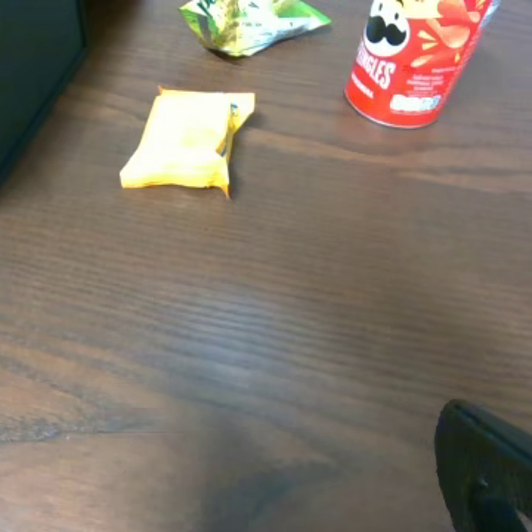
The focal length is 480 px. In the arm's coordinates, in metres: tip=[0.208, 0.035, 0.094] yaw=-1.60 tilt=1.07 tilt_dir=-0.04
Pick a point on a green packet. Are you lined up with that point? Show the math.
Green packet: at (238, 27)
Where the gripper would land if it went straight down: (189, 525)
Gap right in the image ≈ 0.029 m
Gap up in the image ≈ 0.312 m
Image right, in the arm's axes = (cos(yaw), sin(yaw)) = (cos(-1.60), sin(-1.60)) = (-0.029, -1.000)
Image up, in the arm's axes = (-sin(yaw), cos(yaw)) = (1.000, -0.029)
Move = gap right * image right + gap up * image up = 0.029 * (-0.029, -1.000) + 0.312 * (1.000, -0.029) = (0.311, -0.038) m
Goal = tip + move = (0.208, 0.035) + (0.311, -0.038) = (0.519, -0.003) m
Length of the move = sqrt(0.311^2 + (-0.038)^2) = 0.313 m
Lined up (within 0.02 m)? 0.313 >= 0.02, so no
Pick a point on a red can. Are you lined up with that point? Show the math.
Red can: at (423, 31)
Where the gripper would land if it went straight down: (189, 525)
Gap right in the image ≈ 0.125 m
Gap up in the image ≈ 0.236 m
Image right, in the arm's axes = (cos(yaw), sin(yaw)) = (cos(-1.60), sin(-1.60)) = (-0.029, -1.000)
Image up, in the arm's axes = (-sin(yaw), cos(yaw)) = (1.000, -0.029)
Move = gap right * image right + gap up * image up = 0.125 * (-0.029, -1.000) + 0.236 * (1.000, -0.029) = (0.232, -0.132) m
Goal = tip + move = (0.208, 0.035) + (0.232, -0.132) = (0.440, -0.097) m
Length of the move = sqrt(0.232^2 + (-0.132)^2) = 0.267 m
Lined up (within 0.02 m)? 0.267 >= 0.02, so no
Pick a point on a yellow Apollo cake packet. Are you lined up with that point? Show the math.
Yellow Apollo cake packet: at (195, 118)
Where the gripper would land if it went straight down: (189, 525)
Gap right in the image ≈ -0.001 m
Gap up in the image ≈ 0.205 m
Image right, in the arm's axes = (cos(yaw), sin(yaw)) = (cos(-1.60), sin(-1.60)) = (-0.029, -1.000)
Image up, in the arm's axes = (-sin(yaw), cos(yaw)) = (1.000, -0.029)
Move = gap right * image right + gap up * image up = -0.001 * (-0.029, -1.000) + 0.205 * (1.000, -0.029) = (0.205, -0.005) m
Goal = tip + move = (0.208, 0.035) + (0.205, -0.005) = (0.413, 0.030) m
Length of the move = sqrt(0.205^2 + (-0.005)^2) = 0.205 m
Lined up (within 0.02 m)? 0.205 >= 0.02, so no
